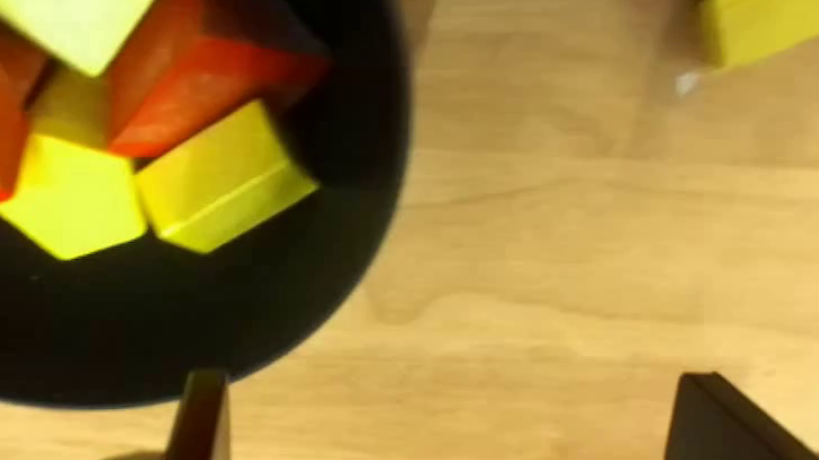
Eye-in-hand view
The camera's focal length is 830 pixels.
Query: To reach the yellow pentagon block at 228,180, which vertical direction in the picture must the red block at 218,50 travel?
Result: down
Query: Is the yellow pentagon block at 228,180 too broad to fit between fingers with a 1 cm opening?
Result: yes
